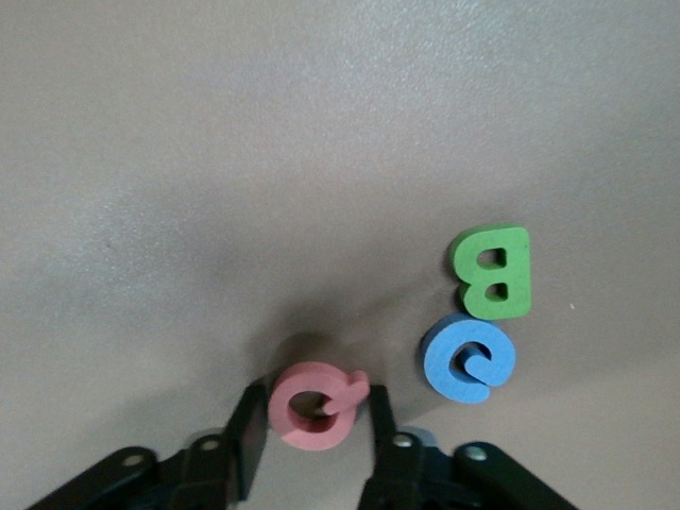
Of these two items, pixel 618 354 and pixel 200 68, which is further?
pixel 618 354

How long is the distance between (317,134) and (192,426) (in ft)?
0.392

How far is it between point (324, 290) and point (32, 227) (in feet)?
0.338

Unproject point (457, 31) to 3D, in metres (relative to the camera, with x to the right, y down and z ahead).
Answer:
(0.035, -0.068, 0.124)

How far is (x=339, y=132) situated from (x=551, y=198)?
2.89 inches

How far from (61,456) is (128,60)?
153 millimetres

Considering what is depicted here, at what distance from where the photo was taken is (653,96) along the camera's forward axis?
128 millimetres

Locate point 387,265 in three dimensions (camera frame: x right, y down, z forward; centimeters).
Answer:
(1.5, 0.3, 14.2)

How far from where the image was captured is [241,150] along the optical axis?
0.133 m

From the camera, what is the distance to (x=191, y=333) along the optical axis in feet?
0.489

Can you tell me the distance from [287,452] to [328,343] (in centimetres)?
5.0

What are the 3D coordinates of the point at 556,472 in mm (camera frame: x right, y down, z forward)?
(85, 86, 162)

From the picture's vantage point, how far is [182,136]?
0.434ft

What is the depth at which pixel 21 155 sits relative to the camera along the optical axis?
135 mm

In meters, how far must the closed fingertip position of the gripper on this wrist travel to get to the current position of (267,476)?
0.035

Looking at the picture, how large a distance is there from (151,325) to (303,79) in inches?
3.97

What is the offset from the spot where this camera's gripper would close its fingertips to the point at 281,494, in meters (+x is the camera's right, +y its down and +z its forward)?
(-0.014, 0.037, 0.002)

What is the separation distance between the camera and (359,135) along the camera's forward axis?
0.132 m

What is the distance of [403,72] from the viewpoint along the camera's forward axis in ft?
0.416

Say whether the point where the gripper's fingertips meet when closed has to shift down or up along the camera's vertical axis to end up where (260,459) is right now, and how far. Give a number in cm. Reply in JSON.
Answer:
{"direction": "down", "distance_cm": 2.1}

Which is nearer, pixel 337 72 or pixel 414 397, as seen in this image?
pixel 337 72

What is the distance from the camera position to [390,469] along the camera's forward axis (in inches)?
3.94

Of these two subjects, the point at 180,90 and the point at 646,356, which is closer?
the point at 180,90

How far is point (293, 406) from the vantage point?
154 mm

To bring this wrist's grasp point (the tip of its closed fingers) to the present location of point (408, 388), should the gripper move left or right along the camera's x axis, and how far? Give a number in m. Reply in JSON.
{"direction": "right", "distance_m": 0.035}
